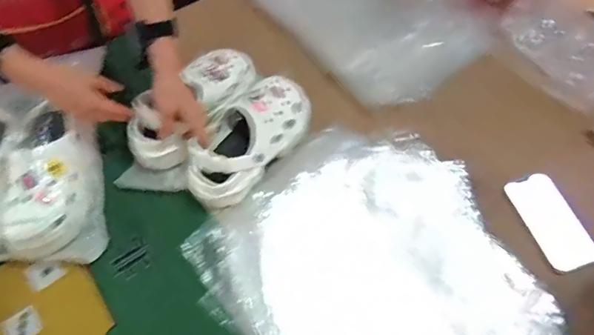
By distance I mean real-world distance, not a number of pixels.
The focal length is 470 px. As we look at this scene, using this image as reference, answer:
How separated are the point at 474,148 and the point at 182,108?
1.687ft

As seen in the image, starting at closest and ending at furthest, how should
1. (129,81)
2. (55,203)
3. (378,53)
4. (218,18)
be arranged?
1. (55,203)
2. (129,81)
3. (378,53)
4. (218,18)

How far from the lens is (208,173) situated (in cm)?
70.5

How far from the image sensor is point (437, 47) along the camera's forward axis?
88.0 cm

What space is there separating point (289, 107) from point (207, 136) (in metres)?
0.150

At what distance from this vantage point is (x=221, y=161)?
2.276 feet

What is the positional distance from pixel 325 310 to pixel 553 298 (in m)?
0.340

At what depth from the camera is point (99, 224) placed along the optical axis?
0.726 m

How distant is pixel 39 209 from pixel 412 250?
0.540 metres

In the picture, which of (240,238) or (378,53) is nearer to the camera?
(240,238)

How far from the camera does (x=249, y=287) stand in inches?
25.62

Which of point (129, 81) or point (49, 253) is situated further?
point (129, 81)

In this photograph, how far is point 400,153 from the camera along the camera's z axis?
74.2 cm

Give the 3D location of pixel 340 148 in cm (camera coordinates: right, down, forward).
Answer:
(7.3, -3.2, 78.9)

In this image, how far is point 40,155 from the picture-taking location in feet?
2.237

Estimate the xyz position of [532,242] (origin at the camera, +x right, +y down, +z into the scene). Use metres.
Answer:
(0.369, 0.118, 0.734)

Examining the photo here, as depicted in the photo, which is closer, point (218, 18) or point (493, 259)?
point (493, 259)

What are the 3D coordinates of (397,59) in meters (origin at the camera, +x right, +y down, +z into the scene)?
(0.187, -0.201, 0.877)

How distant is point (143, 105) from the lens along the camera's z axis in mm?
729

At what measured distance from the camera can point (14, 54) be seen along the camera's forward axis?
25.09 inches

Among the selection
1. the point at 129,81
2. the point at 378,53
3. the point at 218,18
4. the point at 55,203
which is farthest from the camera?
the point at 218,18

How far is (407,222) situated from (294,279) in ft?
0.620

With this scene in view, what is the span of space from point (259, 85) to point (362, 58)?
0.730 feet
